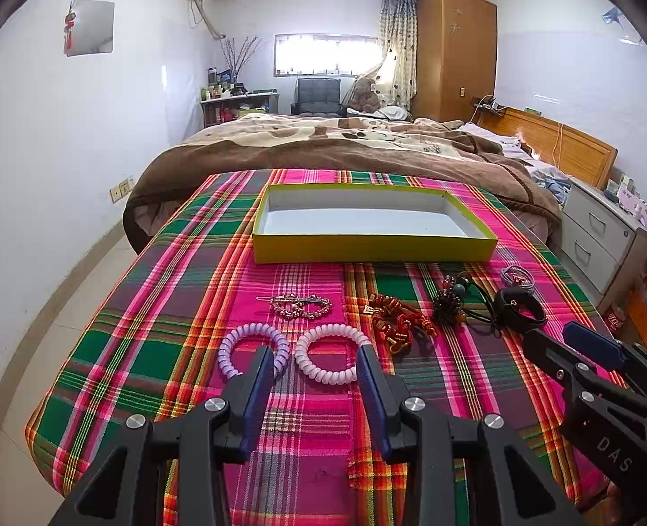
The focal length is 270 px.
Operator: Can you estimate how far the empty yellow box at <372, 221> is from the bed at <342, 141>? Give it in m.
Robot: 0.745 m
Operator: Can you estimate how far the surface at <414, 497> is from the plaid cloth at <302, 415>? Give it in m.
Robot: 0.120 m
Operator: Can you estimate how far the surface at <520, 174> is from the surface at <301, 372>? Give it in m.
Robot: 1.277 m
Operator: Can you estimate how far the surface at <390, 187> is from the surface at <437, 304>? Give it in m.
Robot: 0.232 m
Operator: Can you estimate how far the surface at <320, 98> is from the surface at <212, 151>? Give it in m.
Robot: 2.196 m
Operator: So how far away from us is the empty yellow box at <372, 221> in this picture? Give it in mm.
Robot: 356 mm
